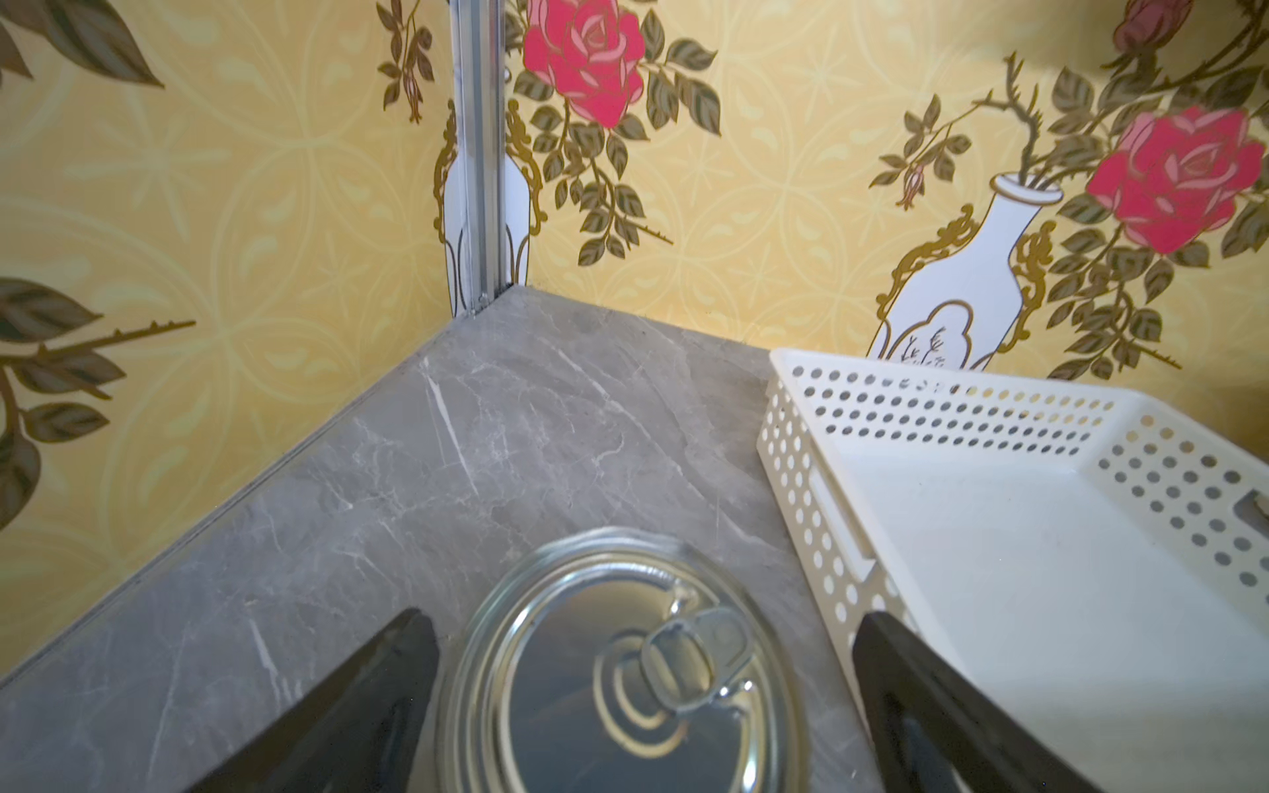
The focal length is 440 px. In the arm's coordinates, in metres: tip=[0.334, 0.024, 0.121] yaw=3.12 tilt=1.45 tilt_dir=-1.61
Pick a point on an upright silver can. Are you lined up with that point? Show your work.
Upright silver can: pixel (617, 694)
Where the gripper would land if lowered vertically: (624, 687)
Error right in the image ≈ -0.002 m
Error up in the image ≈ -0.002 m
Image right, in the arm's axes = (cos(yaw), sin(yaw)) = (cos(3.12), sin(3.12)) = (-1.000, 0.022)
Image up, in the arm's axes = (-sin(yaw), cos(yaw)) = (-0.022, -1.000)
Move = error right × image right + error up × image up = -0.002 × (-1.000, 0.022) + (-0.002) × (-0.022, -1.000) = (0.002, 0.002) m
New position = tip + move = (0.334, 0.024) + (0.002, 0.002) = (0.336, 0.026) m
Length of the move = √(0.002² + 0.002²) = 0.003 m
Lined up (within 0.02 m)? 0.003 < 0.02, so yes
